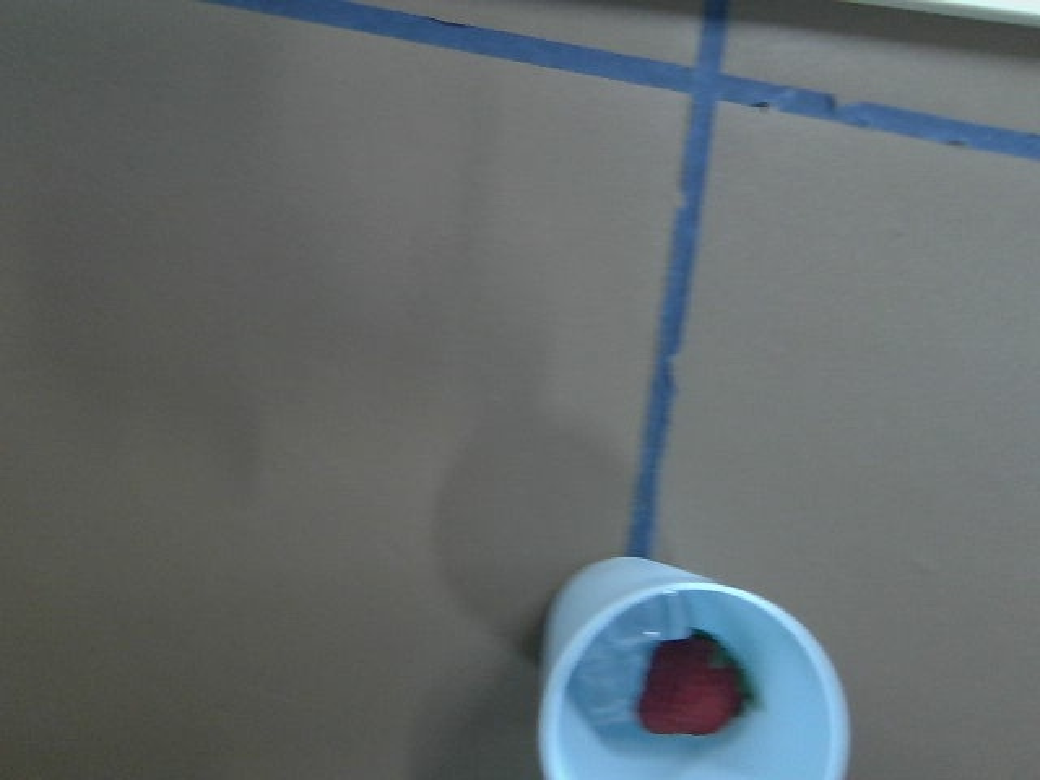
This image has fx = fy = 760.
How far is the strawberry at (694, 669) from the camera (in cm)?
23.8
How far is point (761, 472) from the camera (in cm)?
27.8
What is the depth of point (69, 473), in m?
0.263
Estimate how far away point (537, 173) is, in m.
0.273
